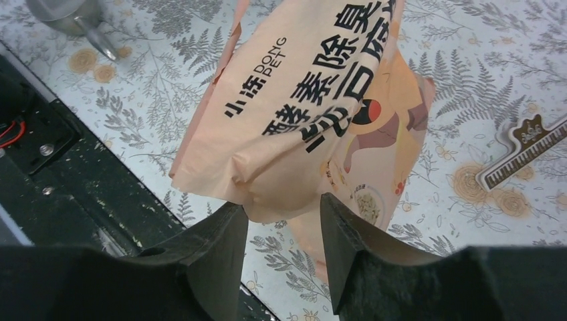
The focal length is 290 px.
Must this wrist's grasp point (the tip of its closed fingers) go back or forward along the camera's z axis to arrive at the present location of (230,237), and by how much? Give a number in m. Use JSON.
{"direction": "back", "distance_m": 0.050}

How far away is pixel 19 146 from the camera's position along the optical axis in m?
0.336

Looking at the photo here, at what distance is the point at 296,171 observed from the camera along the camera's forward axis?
0.141m

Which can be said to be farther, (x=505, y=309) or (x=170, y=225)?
(x=170, y=225)

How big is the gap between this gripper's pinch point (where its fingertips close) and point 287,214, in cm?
1.0

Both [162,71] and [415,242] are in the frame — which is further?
[162,71]

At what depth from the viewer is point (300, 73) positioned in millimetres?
163

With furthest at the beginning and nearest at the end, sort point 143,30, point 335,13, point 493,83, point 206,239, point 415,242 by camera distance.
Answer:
point 143,30 → point 493,83 → point 415,242 → point 335,13 → point 206,239

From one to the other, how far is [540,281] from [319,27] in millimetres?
171

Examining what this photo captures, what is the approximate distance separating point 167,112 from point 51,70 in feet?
0.597

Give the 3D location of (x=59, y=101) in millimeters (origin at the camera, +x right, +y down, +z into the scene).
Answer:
(-290, -80, 365)

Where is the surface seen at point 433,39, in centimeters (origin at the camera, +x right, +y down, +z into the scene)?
(18.8, -15.9, 36.6)

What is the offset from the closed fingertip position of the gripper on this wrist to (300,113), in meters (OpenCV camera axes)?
(0.008, -0.045, 0.002)

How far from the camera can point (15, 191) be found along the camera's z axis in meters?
0.324

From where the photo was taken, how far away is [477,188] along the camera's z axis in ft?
0.999

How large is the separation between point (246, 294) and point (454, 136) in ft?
0.923

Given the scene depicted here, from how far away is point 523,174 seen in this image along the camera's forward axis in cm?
30.6

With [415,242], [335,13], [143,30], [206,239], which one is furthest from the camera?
[143,30]

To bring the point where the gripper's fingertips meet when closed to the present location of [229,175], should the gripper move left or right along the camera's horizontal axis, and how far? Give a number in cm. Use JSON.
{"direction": "left", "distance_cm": 2.5}

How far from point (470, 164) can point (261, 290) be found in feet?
0.849

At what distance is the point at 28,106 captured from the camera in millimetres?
349

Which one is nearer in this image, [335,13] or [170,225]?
[335,13]

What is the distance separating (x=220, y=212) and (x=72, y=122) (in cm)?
34.4

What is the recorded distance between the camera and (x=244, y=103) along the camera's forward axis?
0.158 metres

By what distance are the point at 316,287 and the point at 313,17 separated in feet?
0.775

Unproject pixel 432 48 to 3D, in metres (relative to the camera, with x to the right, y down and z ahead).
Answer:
(0.184, -0.146, 0.362)

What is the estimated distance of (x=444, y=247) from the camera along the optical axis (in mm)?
287
